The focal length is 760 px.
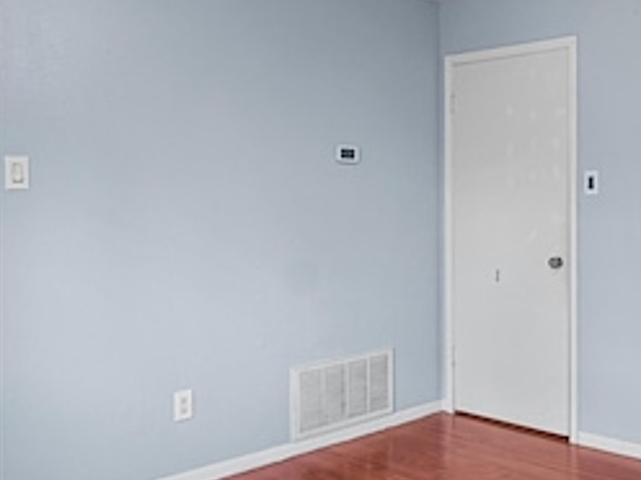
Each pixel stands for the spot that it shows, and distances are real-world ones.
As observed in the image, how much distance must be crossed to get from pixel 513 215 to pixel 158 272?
1.88m

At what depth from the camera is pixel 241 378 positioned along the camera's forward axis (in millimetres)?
3763

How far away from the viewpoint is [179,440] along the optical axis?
3.58 meters

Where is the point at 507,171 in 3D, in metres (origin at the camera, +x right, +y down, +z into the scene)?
(1.07, -0.39, 4.16)

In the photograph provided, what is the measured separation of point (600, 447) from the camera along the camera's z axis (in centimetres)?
369

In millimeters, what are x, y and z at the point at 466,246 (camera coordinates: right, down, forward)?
(884, 37, 4414)

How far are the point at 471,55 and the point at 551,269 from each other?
1.36 m

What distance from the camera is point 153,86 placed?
3.48 metres

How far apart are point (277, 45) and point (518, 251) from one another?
1676 mm

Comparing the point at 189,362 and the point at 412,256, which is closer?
the point at 189,362

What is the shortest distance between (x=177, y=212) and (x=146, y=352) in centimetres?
62

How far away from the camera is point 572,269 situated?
380 cm

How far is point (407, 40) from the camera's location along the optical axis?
441cm

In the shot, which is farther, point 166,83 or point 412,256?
point 412,256

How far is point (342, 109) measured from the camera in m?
4.12

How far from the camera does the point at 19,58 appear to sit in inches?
124

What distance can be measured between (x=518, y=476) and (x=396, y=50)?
2.44 meters

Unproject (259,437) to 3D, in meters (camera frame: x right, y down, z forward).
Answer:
(-0.26, 0.96, 3.82)

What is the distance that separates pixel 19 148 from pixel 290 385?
164 cm

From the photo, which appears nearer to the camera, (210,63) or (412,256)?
(210,63)

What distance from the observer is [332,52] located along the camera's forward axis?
13.4ft
